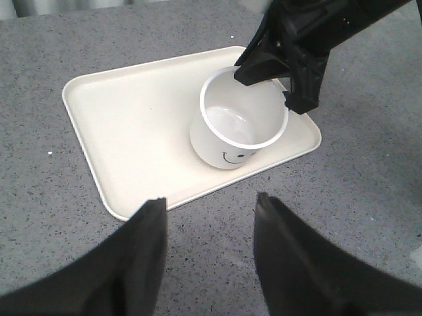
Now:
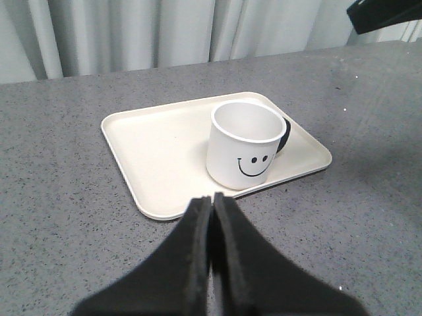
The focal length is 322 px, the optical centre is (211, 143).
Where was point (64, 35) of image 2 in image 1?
out of view
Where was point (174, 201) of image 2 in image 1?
[146, 195]
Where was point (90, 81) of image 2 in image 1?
[49, 24]
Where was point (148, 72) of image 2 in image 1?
[120, 10]
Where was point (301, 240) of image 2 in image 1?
hidden
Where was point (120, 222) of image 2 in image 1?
[87, 223]
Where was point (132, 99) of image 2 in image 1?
[100, 51]
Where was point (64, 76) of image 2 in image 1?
[17, 15]
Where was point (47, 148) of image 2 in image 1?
[0, 123]
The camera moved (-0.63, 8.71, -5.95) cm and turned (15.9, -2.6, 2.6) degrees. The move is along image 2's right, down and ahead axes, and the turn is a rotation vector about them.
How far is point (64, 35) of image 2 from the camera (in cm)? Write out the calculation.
Match in image 1: out of view, so can't triangulate
Depth by eye ≈ 57.6 cm
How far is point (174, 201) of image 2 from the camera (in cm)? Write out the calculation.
Match in image 1: (146, 195)
Lens distortion: small
With the camera's turn undone = (146, 195) rotated by (-15.9, 2.6, -2.6) degrees = (161, 296)
Shift in y = 296 − 201 = 95 px
Pixels from centre = 296 − 143 = 153 px
Depth = (focal length × move down − pixels from centre × move ahead) ÷ shift = (322 × 8.71 − 153 × (-5.95)) ÷ 95 = (2804.62 − (-910.35)) ÷ 95 = 3714.97 ÷ 95 = 39.1 cm
